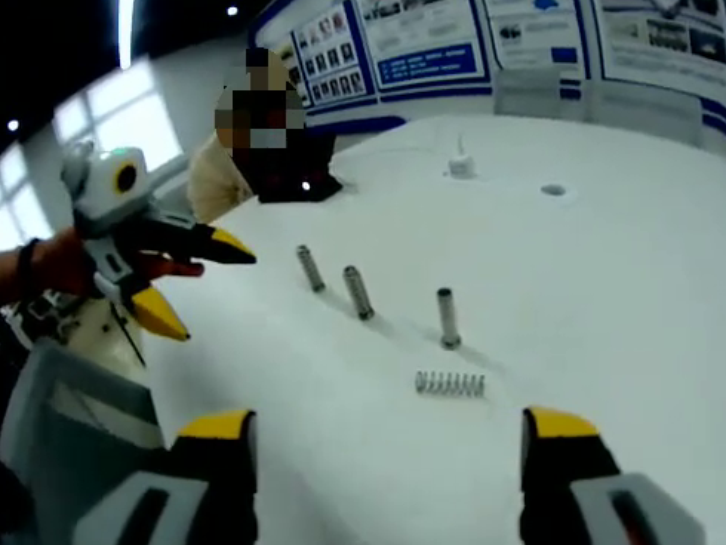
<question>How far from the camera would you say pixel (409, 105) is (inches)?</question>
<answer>Around 97.3in</answer>
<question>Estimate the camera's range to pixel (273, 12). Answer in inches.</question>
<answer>Around 111.2in</answer>
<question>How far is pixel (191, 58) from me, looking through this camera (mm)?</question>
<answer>Around 3147mm</answer>
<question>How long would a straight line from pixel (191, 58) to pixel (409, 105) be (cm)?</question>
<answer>Around 335.0cm</answer>
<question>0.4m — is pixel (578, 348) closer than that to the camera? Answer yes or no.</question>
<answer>Yes</answer>
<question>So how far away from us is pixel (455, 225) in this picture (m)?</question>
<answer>Around 0.397m</answer>
